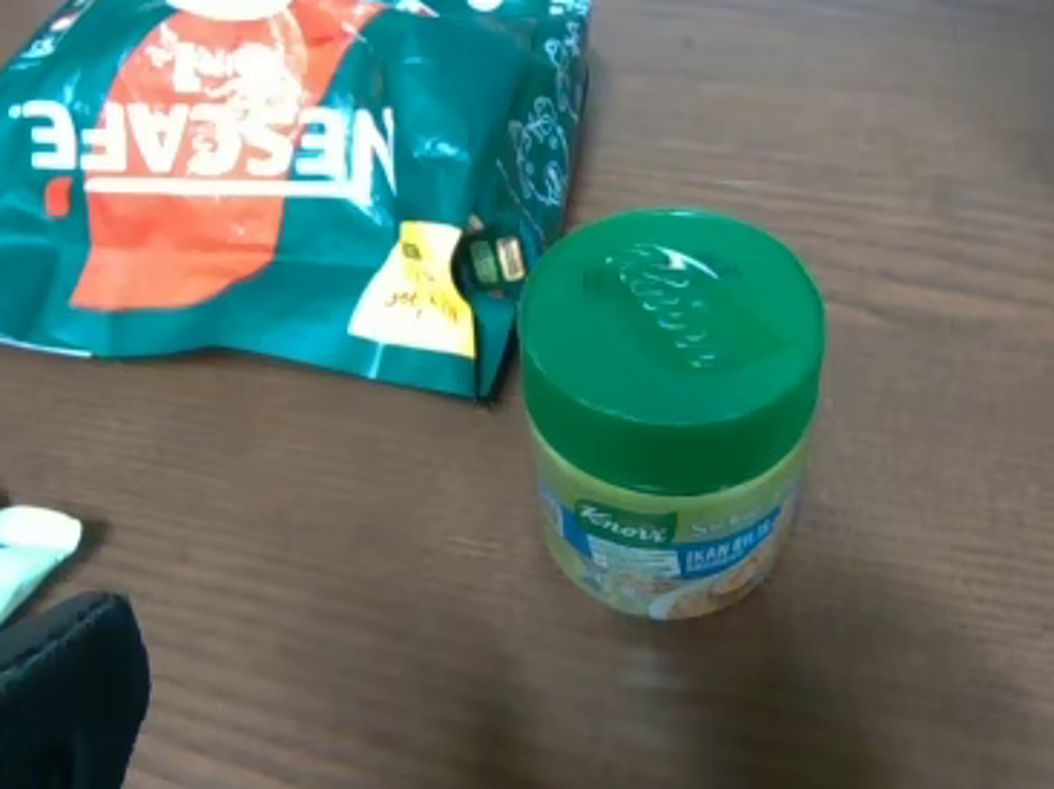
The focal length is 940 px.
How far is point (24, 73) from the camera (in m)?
0.297
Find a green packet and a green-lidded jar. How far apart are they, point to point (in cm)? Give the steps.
Green packet: pixel (254, 164), depth: about 29.1 cm
Green-lidded jar: pixel (670, 305), depth: about 19.9 cm
Gap across the image: about 13.0 cm
Depth gap = 29.1 - 19.9 = 9.2 cm
Distance = sqrt(gap across the image^2 + depth gap^2) = sqrt(13.0^2 + 9.2^2) = 15.9 cm
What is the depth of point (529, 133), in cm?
30.4
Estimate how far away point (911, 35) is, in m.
0.438
